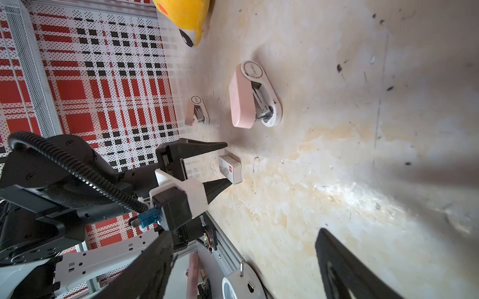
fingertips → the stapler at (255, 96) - 120 millimeters
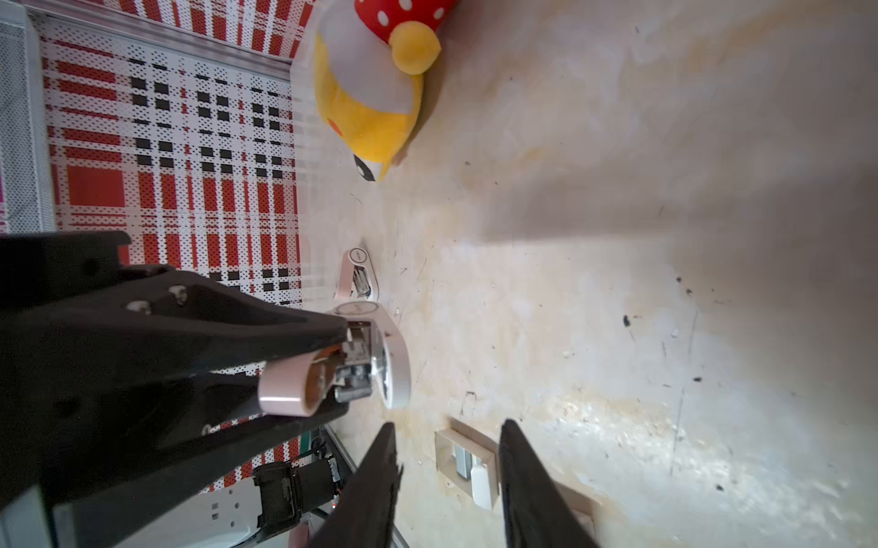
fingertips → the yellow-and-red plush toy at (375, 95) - 217 millimeters
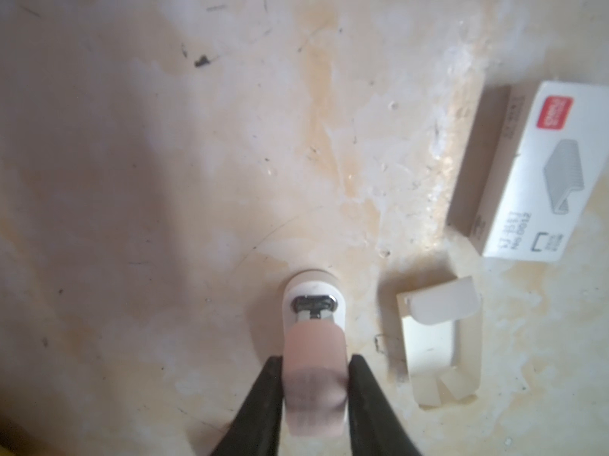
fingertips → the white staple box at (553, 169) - 103 millimeters
